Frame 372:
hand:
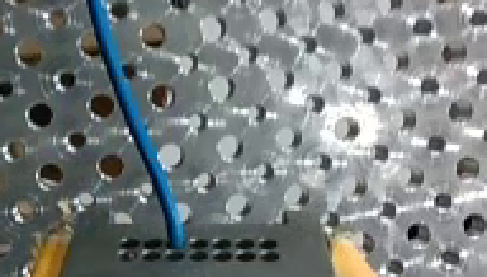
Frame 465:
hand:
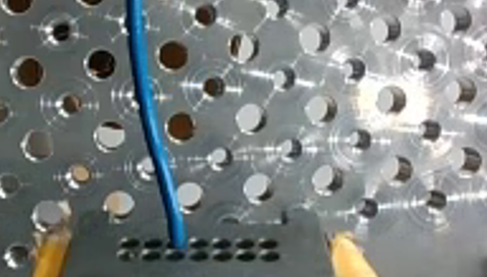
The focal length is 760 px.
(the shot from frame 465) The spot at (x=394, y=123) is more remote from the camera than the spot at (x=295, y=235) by 92 millimetres.
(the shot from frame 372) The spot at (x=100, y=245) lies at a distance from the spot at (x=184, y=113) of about 126 millimetres.
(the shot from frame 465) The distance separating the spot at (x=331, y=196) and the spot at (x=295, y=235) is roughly 92 millimetres.
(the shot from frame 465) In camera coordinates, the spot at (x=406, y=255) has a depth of 225 millimetres.
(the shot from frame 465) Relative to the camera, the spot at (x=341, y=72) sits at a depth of 218 millimetres.
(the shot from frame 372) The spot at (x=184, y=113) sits 249 millimetres from the camera.
